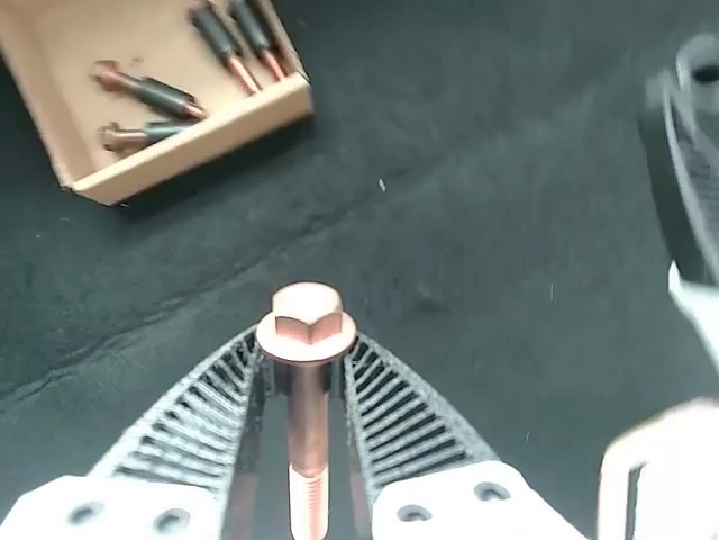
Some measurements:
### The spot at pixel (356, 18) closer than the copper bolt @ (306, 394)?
no

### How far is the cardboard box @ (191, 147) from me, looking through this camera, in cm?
33.1cm

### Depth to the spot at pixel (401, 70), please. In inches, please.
13.9in

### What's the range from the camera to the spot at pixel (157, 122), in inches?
13.9in

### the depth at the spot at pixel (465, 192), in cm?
33.6cm

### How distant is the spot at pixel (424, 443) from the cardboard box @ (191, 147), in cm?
28.8cm

